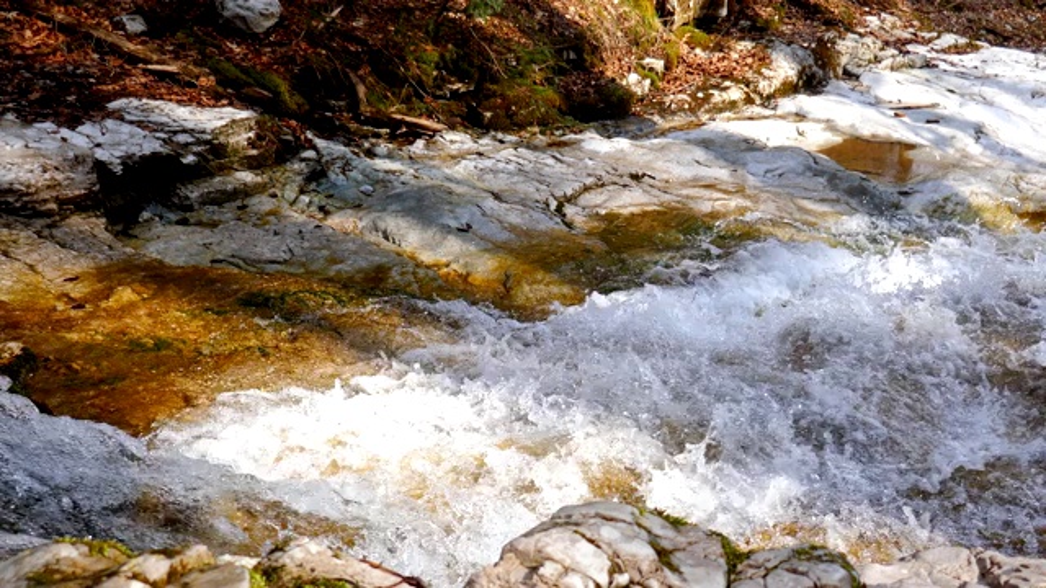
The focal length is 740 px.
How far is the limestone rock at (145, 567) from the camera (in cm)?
216.2
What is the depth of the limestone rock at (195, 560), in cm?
226.0
